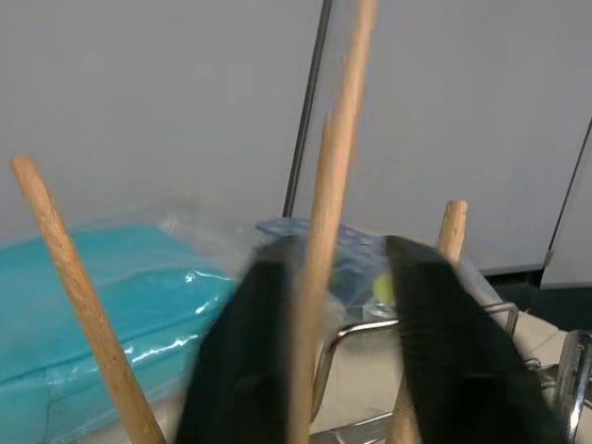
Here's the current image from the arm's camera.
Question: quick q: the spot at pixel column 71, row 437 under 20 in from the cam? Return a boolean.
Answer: true

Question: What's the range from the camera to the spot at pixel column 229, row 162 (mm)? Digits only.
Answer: 823

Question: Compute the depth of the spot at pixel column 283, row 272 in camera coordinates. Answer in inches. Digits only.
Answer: 3.0

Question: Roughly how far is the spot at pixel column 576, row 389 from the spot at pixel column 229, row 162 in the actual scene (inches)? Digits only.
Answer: 27.9

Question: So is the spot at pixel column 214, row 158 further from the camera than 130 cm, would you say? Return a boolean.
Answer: false

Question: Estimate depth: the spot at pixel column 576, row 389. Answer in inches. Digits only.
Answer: 7.6

